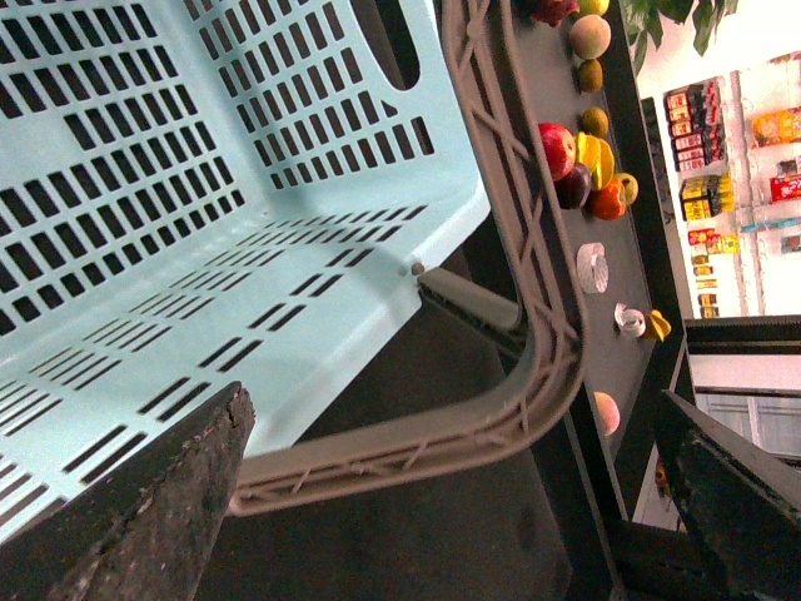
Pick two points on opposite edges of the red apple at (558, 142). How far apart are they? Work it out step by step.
Actual size ≈ 8.3 cm
Endpoints: (553, 122), (566, 173)
Apparent size = √((566 - 553)² + (173 - 122)²) = 53 px
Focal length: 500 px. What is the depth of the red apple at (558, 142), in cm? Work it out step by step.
Distance = focal length · actual size / apparent size = 500 · 8.3 / 53 = 78.3 cm
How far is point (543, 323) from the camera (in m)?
0.12
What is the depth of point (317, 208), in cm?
38.7
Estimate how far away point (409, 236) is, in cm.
28.3
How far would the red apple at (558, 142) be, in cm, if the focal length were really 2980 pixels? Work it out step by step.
Distance = focal length · actual size / apparent size = 2980 · 8.3 / 53 = 466.7 cm
